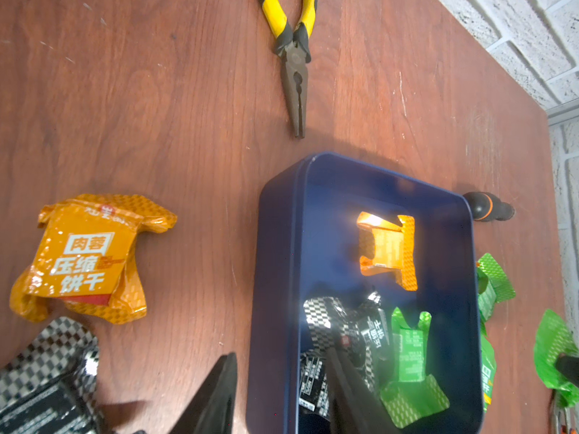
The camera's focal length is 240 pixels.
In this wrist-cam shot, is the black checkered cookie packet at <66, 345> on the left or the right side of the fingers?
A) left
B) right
A) left
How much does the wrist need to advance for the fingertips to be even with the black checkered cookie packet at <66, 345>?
1.7 centimeters
